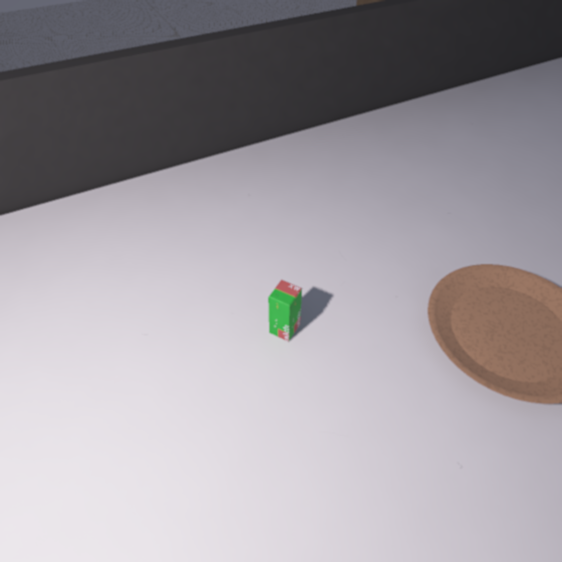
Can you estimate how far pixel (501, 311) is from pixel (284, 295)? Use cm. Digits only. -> 20.1
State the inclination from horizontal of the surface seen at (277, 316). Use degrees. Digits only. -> 90
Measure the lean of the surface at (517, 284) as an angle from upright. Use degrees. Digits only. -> 67
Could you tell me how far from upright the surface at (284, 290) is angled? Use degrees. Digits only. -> 90
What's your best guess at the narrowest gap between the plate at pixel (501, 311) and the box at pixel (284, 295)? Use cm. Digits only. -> 10.9
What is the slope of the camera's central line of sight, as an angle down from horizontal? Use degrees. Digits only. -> 49
